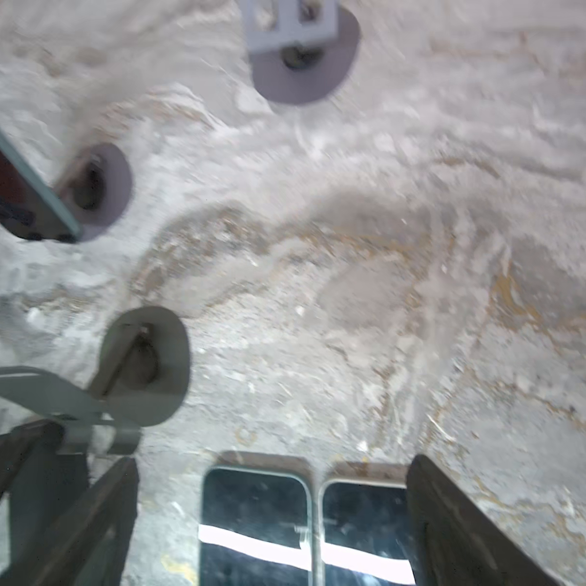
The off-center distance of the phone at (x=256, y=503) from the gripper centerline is 1.2 centimetres left.
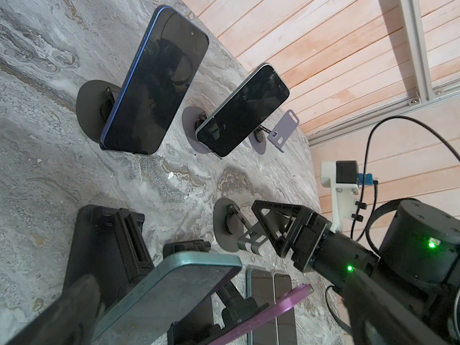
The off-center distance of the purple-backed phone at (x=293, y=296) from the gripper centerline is 6.2 centimetres right.
